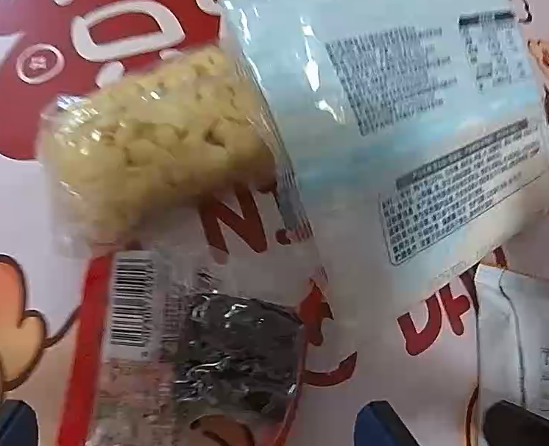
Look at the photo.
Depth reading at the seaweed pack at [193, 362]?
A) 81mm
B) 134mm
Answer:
B) 134mm
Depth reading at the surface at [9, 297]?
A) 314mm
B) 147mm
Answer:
B) 147mm
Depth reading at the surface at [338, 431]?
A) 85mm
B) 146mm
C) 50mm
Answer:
B) 146mm
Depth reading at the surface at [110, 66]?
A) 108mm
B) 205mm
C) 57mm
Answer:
B) 205mm
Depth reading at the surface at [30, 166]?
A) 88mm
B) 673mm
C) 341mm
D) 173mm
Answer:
D) 173mm
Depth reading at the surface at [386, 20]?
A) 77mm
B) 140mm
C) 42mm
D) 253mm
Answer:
B) 140mm
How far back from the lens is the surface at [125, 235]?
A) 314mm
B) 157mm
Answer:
B) 157mm
